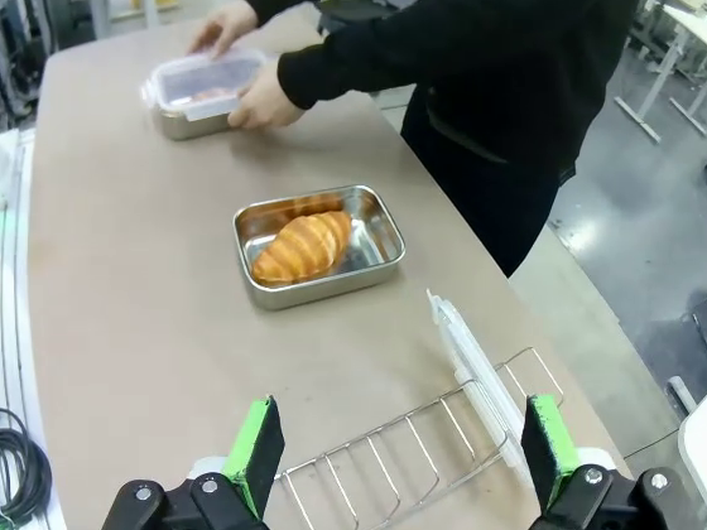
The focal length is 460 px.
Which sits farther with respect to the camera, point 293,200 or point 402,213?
point 402,213

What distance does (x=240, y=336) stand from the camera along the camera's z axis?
0.49m

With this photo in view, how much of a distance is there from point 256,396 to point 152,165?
1.267 ft

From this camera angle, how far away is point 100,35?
1.78 metres

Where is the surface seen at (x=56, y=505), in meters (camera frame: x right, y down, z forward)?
(-0.385, 0.306, 0.445)

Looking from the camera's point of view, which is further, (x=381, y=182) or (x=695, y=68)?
(x=695, y=68)

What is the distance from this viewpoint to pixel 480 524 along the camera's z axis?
0.40 metres

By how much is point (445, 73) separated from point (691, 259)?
7.014 ft

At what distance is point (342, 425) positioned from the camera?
448mm

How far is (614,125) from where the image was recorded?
99.49 inches

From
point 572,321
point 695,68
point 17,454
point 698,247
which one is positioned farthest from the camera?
point 695,68

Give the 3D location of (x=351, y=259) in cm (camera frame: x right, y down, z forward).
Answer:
(-0.2, -0.7, 57.5)

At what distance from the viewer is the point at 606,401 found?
1402 mm

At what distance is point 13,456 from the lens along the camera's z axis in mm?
458

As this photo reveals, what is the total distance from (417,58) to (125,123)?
489 mm

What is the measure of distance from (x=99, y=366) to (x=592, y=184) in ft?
7.52

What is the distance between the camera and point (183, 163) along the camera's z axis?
0.64m

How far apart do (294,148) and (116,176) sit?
274 mm

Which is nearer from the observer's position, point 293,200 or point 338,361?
point 338,361

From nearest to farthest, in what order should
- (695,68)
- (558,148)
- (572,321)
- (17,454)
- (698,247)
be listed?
(17,454) → (558,148) → (572,321) → (698,247) → (695,68)

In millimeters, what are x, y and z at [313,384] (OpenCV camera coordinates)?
(-42, 125, 471)

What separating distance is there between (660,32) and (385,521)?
15.675 ft

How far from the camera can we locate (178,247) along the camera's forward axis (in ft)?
1.80
